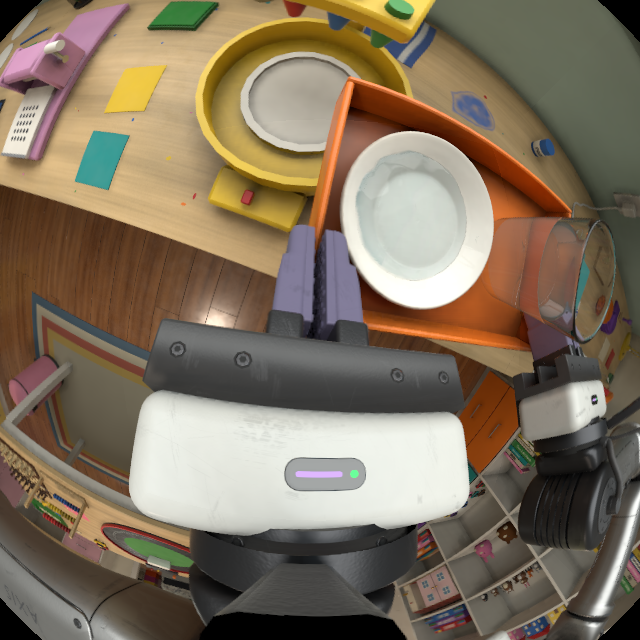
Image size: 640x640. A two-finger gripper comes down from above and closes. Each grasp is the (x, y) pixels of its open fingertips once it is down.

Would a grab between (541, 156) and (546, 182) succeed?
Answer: No

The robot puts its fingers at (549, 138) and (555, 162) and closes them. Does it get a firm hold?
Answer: No

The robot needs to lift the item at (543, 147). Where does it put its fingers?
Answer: [[534, 135], [542, 161]]

